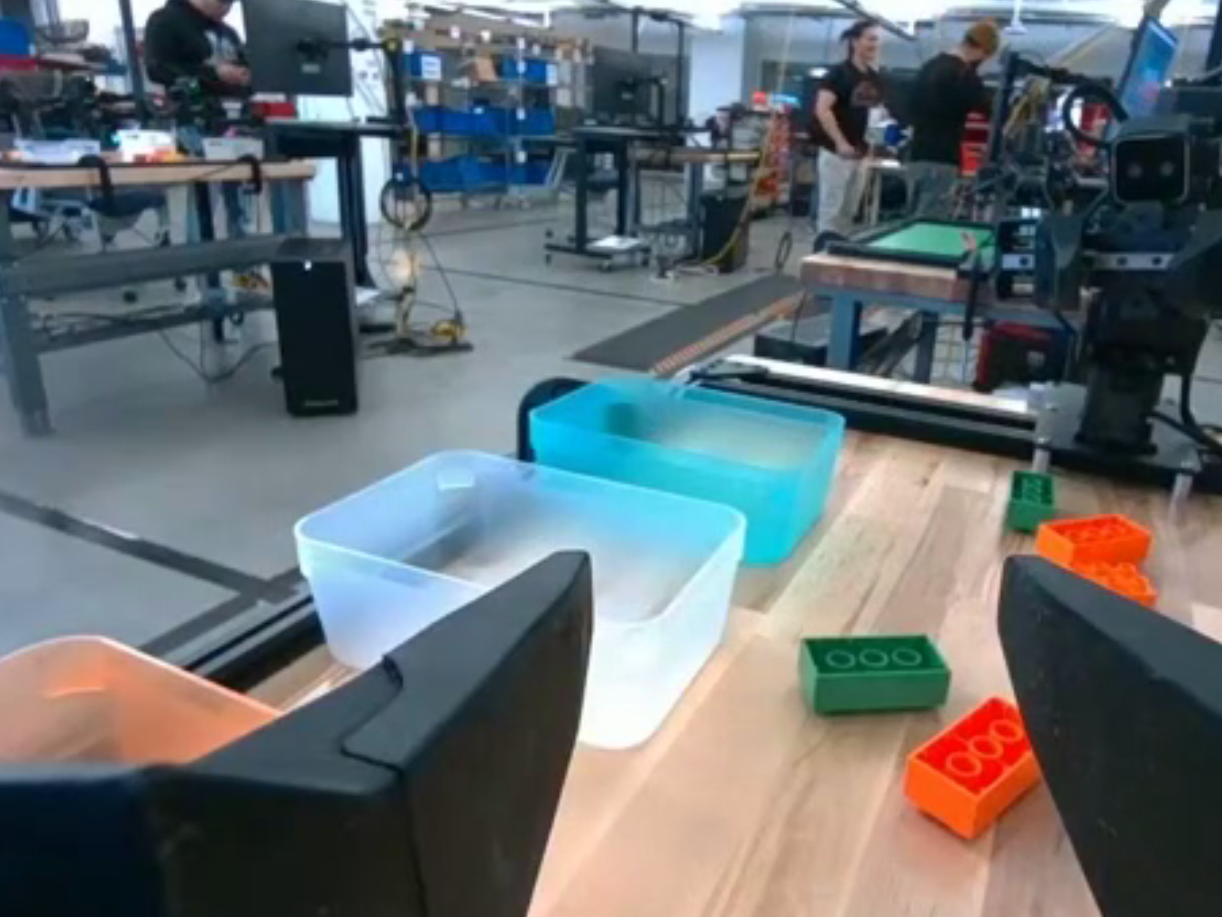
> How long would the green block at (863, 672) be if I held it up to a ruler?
Approximately 6.7 cm
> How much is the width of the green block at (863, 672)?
Approximately 3.4 cm
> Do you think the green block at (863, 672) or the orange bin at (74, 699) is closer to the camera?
The orange bin
